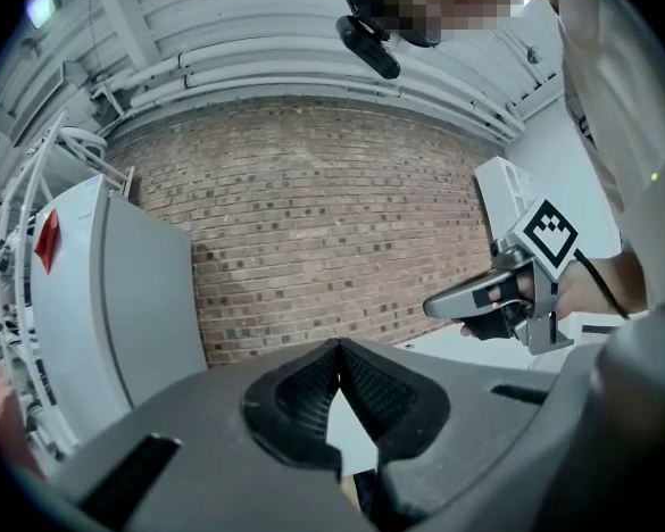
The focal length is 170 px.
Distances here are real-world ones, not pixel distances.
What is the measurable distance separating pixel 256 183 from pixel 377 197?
72.4 centimetres

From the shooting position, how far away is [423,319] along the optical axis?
100.5 centimetres

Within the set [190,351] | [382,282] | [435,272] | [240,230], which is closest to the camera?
[190,351]

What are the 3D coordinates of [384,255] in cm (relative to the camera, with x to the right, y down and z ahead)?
(30.6, -6.2, 97.5)

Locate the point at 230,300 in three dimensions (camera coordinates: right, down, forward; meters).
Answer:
(-0.522, 0.182, 0.801)

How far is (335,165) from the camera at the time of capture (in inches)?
37.28

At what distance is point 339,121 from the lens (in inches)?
38.37

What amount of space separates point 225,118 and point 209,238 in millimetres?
857

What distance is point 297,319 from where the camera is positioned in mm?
862

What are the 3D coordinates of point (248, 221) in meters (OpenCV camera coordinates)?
(-0.447, -0.234, 0.837)

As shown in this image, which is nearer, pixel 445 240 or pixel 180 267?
pixel 180 267

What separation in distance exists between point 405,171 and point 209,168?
1.272 m

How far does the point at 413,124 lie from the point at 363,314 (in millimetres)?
1573

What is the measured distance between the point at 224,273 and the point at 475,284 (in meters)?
0.961

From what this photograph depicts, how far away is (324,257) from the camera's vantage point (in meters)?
0.907

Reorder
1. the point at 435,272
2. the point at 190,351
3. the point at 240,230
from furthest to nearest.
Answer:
the point at 435,272 > the point at 240,230 > the point at 190,351

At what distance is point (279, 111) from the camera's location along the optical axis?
2.939 ft

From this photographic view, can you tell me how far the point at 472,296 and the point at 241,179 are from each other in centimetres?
108.8

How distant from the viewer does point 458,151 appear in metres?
1.203

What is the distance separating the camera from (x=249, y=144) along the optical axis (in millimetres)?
850

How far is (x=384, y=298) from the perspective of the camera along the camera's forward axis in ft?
3.152

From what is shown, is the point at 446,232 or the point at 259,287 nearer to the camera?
the point at 259,287

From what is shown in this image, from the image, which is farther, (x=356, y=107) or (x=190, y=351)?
(x=356, y=107)
